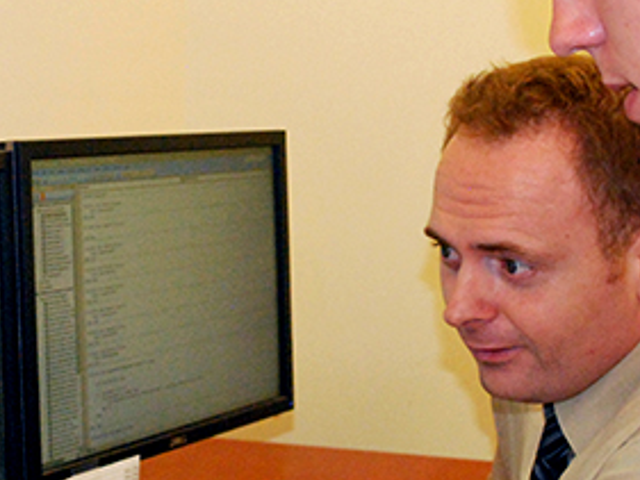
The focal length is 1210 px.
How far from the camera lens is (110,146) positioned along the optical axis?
1314 mm

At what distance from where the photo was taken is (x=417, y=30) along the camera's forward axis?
2.21m

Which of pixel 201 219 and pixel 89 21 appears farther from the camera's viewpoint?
pixel 89 21

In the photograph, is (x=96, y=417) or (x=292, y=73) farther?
(x=292, y=73)

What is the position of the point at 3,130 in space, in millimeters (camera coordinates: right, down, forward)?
(-429, -148, 1617)

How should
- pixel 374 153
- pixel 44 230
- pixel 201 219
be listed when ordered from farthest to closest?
pixel 374 153
pixel 201 219
pixel 44 230

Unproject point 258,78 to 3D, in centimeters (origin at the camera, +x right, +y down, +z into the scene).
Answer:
(-12, -31, 228)

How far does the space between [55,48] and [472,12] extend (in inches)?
31.6

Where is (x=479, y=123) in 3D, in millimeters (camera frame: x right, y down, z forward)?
(171, -126, 1314)

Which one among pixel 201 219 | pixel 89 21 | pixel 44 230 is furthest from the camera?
pixel 89 21

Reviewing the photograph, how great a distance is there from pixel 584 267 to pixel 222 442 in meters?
0.90

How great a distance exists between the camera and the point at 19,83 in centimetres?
166

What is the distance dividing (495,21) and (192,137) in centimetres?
92

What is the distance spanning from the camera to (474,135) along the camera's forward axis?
51.6 inches

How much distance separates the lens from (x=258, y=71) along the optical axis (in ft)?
7.48

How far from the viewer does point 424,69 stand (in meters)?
2.21

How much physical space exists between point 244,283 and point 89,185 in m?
0.32

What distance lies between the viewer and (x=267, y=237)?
1.60 meters

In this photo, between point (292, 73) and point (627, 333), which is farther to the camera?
point (292, 73)

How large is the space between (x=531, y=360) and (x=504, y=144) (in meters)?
0.24

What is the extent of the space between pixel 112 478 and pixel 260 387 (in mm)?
390

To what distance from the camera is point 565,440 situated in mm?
1368

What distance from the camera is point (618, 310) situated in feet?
4.30
